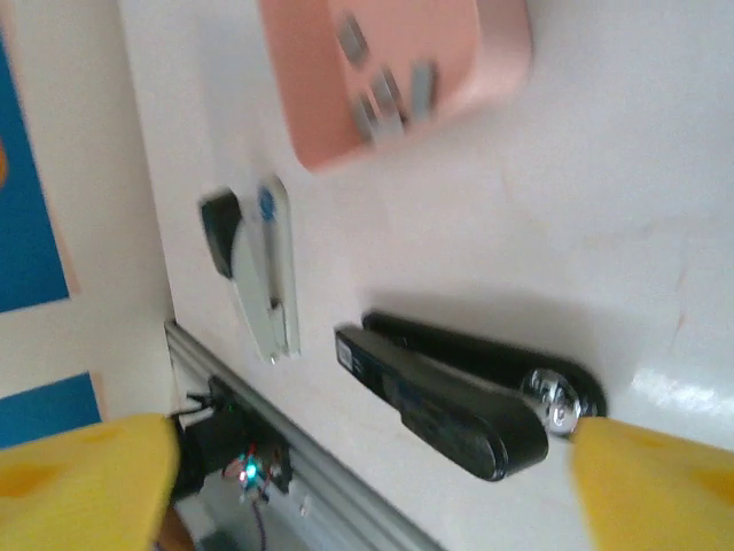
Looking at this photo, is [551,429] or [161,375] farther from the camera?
[161,375]

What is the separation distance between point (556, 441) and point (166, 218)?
0.58 metres

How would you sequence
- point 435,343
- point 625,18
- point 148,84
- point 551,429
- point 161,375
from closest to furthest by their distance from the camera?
point 625,18
point 551,429
point 435,343
point 148,84
point 161,375

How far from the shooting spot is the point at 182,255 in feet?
2.00

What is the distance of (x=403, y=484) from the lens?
1.040 ft

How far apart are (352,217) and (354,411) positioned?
0.15m

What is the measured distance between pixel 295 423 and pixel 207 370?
0.24m

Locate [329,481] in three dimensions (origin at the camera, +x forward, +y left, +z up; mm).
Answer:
(410, 32, -188)

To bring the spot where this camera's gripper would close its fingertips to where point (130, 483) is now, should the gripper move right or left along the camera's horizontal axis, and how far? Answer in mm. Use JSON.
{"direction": "left", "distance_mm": 41}

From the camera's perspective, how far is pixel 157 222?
727mm

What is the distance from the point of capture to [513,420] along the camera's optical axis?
0.539 feet

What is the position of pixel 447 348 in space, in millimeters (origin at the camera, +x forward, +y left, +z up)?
(245, -45, -39)

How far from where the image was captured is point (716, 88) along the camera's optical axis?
0.448 feet

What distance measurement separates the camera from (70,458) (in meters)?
0.07

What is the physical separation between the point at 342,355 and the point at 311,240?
0.11 meters

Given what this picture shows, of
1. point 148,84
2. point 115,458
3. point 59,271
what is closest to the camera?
point 115,458

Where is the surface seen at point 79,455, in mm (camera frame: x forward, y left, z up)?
(71, 46, -29)

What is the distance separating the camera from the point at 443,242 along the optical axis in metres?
0.24

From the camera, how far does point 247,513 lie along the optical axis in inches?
24.79

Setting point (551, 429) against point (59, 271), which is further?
point (59, 271)

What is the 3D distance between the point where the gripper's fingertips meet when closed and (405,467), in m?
0.24

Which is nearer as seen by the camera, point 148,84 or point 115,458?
point 115,458

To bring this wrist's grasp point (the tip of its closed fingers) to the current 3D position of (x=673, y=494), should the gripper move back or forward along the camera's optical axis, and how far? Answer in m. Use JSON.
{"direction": "back", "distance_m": 0.032}

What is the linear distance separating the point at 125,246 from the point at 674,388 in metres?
0.73

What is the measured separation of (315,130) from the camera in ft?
0.83

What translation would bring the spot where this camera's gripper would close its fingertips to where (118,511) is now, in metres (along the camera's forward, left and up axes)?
(-0.021, 0.042, -0.005)

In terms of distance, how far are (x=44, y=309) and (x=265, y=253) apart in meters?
0.47
